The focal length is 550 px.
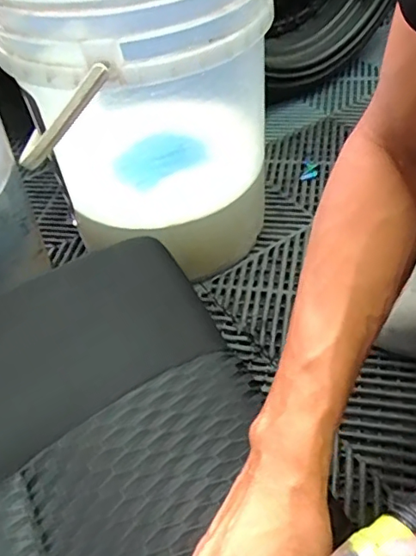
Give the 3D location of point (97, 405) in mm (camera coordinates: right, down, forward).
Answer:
(-91, 105, 464)

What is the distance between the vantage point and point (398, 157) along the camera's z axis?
37.7cm

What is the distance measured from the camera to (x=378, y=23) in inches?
39.79

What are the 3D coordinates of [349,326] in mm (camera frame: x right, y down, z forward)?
(96, 33, 376)

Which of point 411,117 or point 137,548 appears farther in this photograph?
point 137,548

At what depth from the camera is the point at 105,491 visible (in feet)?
1.42

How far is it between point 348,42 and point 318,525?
0.91 metres

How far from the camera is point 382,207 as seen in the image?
38.2 centimetres

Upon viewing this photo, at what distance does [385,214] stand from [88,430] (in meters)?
0.29

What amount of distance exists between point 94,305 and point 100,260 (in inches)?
2.06

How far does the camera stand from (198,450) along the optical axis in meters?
0.45

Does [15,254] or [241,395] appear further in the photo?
[15,254]

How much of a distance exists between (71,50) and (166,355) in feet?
0.92

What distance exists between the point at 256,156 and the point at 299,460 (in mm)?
426

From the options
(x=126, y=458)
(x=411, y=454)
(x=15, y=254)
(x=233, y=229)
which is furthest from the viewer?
(x=233, y=229)

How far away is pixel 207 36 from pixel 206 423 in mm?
345

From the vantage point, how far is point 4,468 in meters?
0.45

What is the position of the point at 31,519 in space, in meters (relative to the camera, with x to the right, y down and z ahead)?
(-0.135, 0.183, 0.433)

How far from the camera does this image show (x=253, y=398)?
476mm

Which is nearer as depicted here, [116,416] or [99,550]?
[99,550]

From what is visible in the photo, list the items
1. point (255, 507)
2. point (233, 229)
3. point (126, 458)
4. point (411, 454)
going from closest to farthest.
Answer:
point (255, 507), point (126, 458), point (411, 454), point (233, 229)

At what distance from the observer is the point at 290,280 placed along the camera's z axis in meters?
0.72

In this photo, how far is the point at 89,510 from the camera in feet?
1.40
